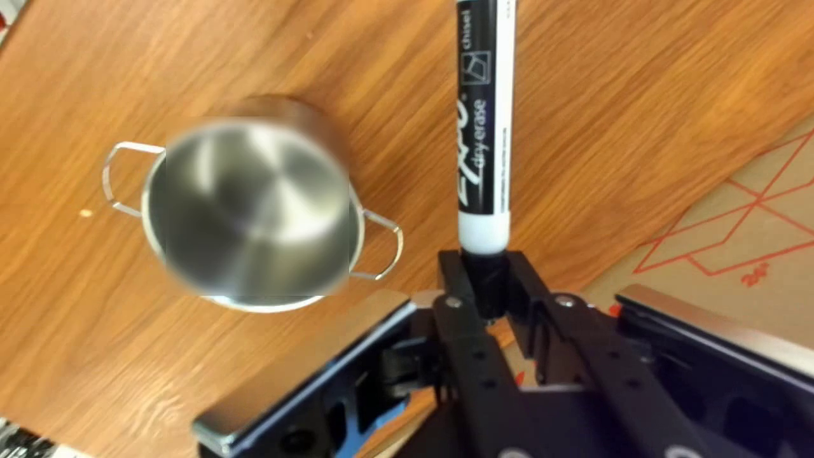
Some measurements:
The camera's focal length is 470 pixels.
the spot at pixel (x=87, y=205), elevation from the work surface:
0 millimeters
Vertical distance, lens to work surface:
264 millimeters
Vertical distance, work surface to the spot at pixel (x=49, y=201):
0 millimeters
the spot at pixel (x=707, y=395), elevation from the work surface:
189 millimeters
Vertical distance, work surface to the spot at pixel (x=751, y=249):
48 millimeters
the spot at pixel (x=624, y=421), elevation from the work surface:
213 millimeters
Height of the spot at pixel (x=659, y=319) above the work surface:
175 millimeters
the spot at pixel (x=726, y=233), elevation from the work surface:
29 millimeters
